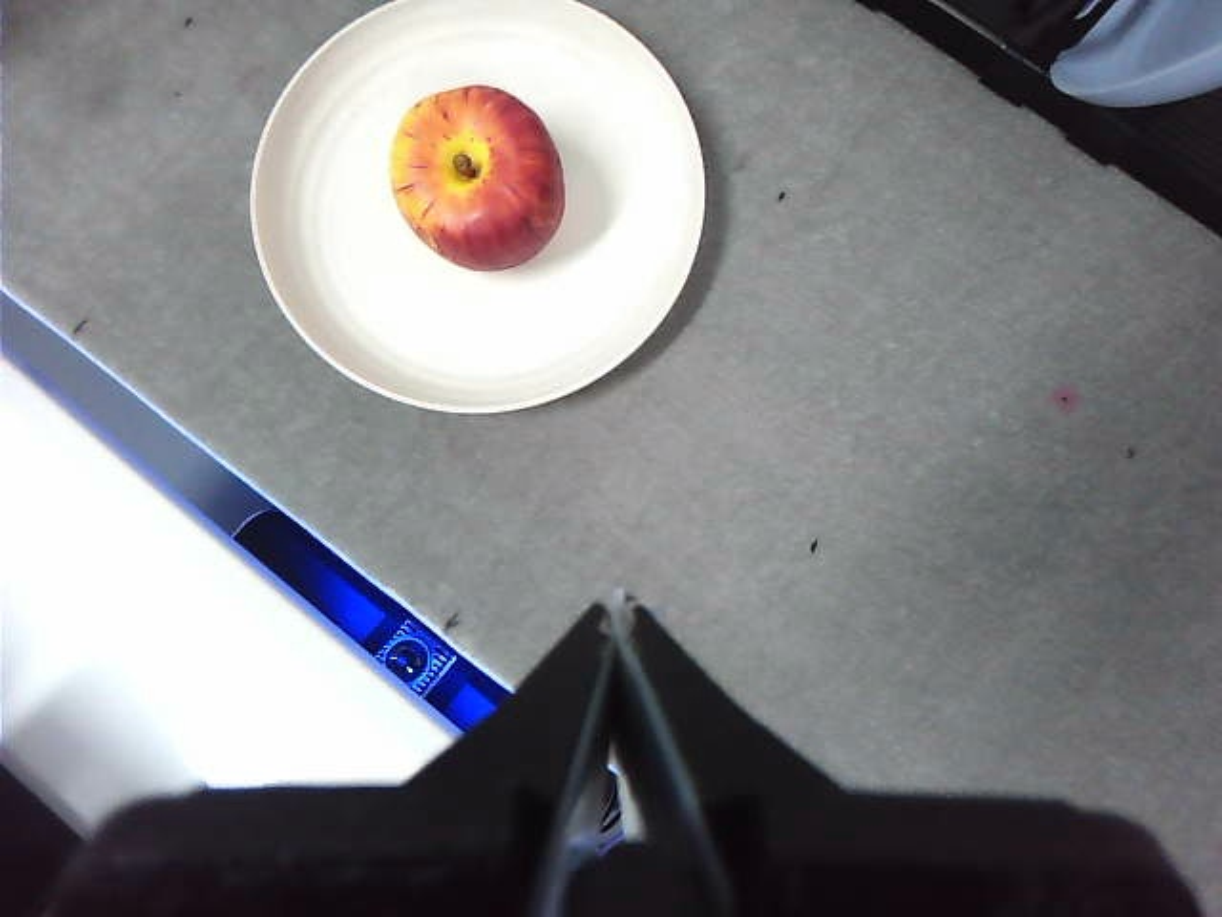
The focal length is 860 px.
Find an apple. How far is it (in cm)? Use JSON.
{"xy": [476, 178], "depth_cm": 34.2}
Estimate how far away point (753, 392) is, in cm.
39.2
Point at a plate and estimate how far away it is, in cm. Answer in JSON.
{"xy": [611, 285], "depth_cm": 39.0}
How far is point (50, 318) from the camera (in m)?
0.392
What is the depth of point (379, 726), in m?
0.363
